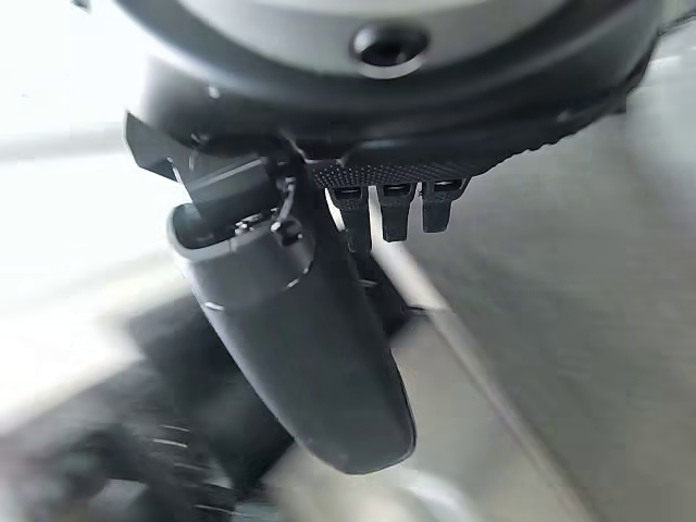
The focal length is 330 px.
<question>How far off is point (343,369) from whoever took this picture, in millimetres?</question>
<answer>81 millimetres.</answer>
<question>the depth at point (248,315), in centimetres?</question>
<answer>Point (248,315) sits about 7.0 centimetres away.</answer>
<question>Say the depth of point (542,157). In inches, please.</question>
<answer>20.5 inches.</answer>
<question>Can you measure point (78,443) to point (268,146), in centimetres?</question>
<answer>Somewhere around 41.1 centimetres.</answer>
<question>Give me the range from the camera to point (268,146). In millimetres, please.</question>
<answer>Looks like 60 millimetres.</answer>
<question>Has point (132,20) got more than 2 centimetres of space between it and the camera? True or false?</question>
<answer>True</answer>
